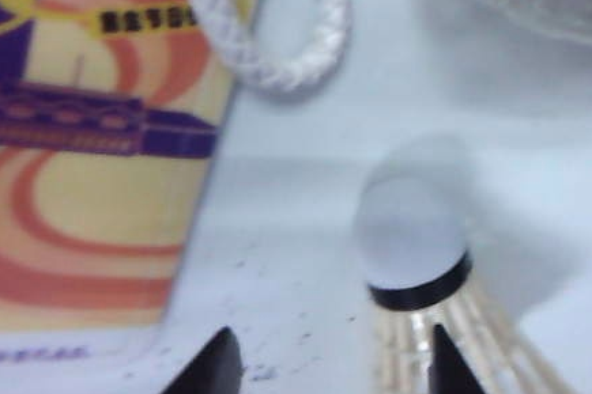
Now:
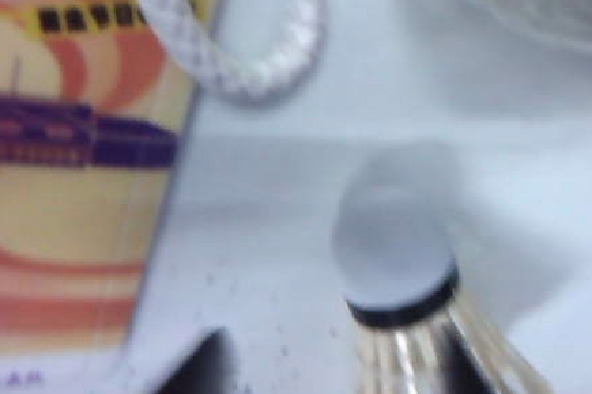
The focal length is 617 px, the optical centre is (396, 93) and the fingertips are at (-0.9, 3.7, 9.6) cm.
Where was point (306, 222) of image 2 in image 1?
[330, 210]
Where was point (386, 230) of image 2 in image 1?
[404, 219]
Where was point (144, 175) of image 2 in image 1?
[186, 164]
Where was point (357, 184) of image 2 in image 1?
[378, 174]
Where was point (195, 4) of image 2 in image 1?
[240, 7]
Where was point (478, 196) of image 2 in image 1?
[489, 189]
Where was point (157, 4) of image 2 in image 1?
[208, 7]
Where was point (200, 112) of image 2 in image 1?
[237, 106]
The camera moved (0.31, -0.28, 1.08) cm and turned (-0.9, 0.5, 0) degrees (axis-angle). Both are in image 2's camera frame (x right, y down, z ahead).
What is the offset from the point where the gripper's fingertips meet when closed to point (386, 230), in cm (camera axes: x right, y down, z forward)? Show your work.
Match in image 1: (404, 219)
Lens distortion: small
With the camera's turn undone = (404, 219) rotated by (0.9, -0.5, 0) degrees = (399, 209)
Parallax in y = 209 - 230 = -21 px
Pixels from centre = 209 - 93 = 116 px
Depth = (focal length × move down - pixels from centre × move ahead) / parallax = (617 × (-0.28) - 116 × 1.08) / (-21) = (-172.76 - 125.28) / (-21) = -298.04 / (-21) = 14.2 cm
Right of the camera = (x - centre x) × depth / focal length = (386 - 396) × 14.2 / 617 = -0.2 cm
Down from the camera = (y - centre y) × depth / focal length = (230 - 93) × 14.2 / 617 = 3.2 cm
Offset = (right, down, depth) - fingertips = (-0.2, 3.2, 14.2) - (-0.9, 3.7, 9.6) = (0.7, -0.5, 4.6) cm
Would closing now pinch that exact spot? no
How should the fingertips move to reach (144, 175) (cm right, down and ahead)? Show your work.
Match in image 1: (186, 164)
Lens distortion: small
With the camera's turn undone = (186, 164) rotated by (0.9, -0.5, 0) degrees = (180, 154)
Parallax in x = 180 - 144 = 36 px
Pixels from centre = 180 - 396 = -216 px
Depth = (focal length × move right - pixels from centre × move ahead) / parallax = (617 × 0.31 - (-216) × 1.08) / 36 = (191.27 - (-233.28)) / 36 = 424.55 / 36 = 11.8 cm
Right of the camera = (x - centre x) × depth / focal length = (144 - 396) × 11.8 / 617 = -4.8 cm
Down from the camera = (y - centre y) × depth / focal length = (175 - 93) × 11.8 / 617 = 1.6 cm
Offset = (right, down, depth) - fingertips = (-4.8, 1.6, 11.8) - (-0.9, 3.7, 9.6) = (-3.9, -2.1, 2.2) cm
Would closing now pinch that exact spot? no
